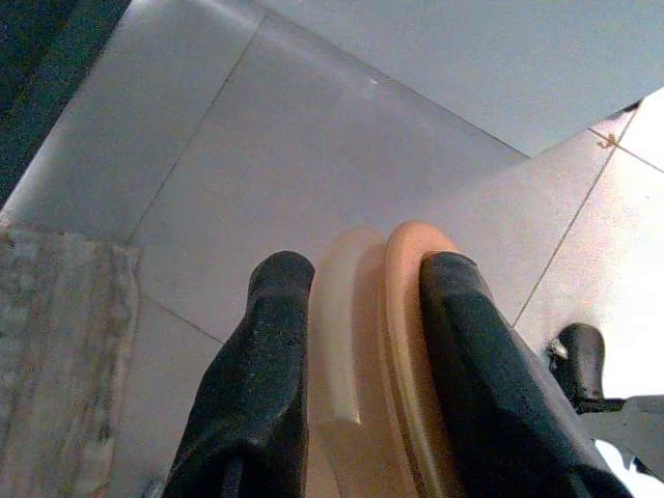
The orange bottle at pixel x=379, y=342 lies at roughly 7 cm from the camera.
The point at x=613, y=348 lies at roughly 62 cm from the camera.
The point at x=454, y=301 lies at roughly 7 cm from the camera.
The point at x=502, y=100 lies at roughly 55 cm from the camera.
